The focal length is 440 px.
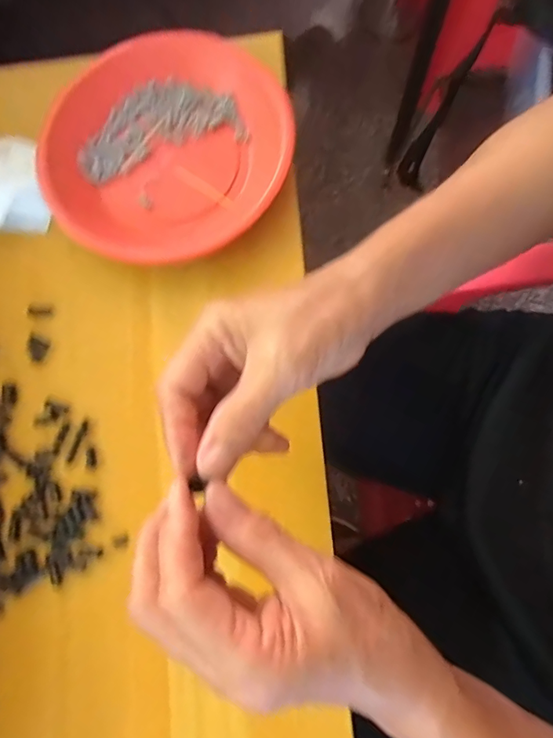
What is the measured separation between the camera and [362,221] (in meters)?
0.92

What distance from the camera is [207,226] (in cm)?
34.4

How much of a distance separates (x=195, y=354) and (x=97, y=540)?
169 mm

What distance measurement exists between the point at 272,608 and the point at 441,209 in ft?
0.76

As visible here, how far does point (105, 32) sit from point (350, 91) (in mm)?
693

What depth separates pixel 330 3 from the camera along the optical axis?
1.24m

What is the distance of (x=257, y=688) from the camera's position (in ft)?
0.55

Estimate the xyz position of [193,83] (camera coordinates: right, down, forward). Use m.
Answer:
(-0.069, -0.238, 0.364)

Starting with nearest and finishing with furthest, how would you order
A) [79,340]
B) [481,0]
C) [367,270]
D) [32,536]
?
[367,270] < [32,536] < [79,340] < [481,0]

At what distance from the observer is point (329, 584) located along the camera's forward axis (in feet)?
0.60

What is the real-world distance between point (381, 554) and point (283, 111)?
424 millimetres

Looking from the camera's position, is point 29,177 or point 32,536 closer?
point 32,536

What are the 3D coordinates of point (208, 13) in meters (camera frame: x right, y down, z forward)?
(-0.190, -0.992, 1.222)

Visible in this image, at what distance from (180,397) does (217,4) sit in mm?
1439

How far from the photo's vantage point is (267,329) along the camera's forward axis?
0.700ft

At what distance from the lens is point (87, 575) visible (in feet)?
0.96

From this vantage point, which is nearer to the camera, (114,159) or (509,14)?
(114,159)

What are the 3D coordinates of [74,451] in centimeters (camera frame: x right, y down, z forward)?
(-14.4, 5.8, 31.1)

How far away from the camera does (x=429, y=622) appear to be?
417 mm

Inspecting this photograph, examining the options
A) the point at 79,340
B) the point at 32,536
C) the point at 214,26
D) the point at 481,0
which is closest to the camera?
the point at 32,536

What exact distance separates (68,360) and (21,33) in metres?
1.25

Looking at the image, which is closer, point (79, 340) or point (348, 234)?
point (79, 340)

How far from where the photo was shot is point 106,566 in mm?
295
